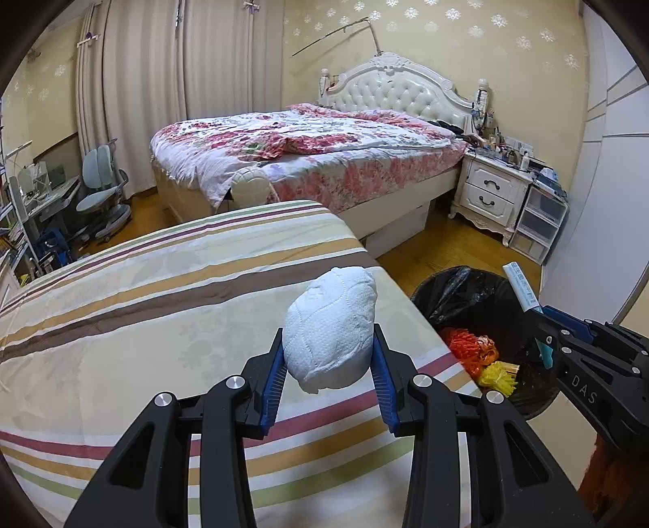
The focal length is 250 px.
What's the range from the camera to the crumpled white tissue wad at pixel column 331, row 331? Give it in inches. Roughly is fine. 4
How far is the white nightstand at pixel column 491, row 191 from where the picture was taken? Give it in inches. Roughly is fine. 56
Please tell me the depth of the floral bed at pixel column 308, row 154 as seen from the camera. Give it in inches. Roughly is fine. 28
